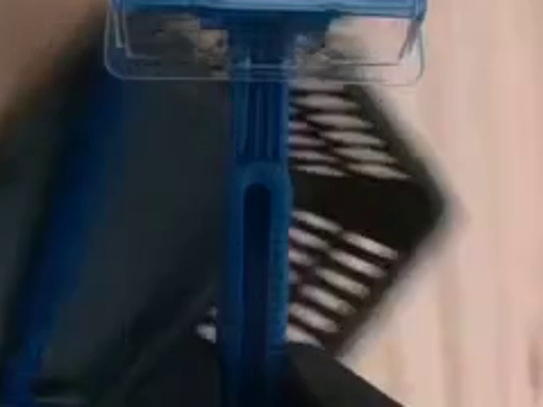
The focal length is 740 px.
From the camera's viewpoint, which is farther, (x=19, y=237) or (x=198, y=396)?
(x=19, y=237)

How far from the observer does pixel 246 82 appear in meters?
0.102

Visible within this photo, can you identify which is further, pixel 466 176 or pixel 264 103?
pixel 466 176

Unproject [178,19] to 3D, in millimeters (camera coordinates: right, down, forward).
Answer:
(-12, -24, 97)

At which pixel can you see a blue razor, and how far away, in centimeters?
(253, 171), 10.1 centimeters

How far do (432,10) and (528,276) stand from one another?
0.122 m

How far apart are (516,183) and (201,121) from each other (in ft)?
0.476

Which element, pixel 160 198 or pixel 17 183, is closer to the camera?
pixel 17 183

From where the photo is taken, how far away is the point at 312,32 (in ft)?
0.332

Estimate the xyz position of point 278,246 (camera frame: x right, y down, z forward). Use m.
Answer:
(0.001, 0.006, 0.103)

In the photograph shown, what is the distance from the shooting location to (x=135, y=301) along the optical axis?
22.0cm

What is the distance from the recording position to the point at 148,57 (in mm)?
102

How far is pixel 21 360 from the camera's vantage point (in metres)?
0.205

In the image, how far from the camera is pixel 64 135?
201 millimetres

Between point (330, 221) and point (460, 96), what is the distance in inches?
3.71

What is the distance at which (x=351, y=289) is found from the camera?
214mm

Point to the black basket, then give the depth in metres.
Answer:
[130,305], 0.220 metres

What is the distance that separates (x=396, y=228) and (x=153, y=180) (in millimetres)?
72

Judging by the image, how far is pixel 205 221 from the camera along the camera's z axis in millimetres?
228
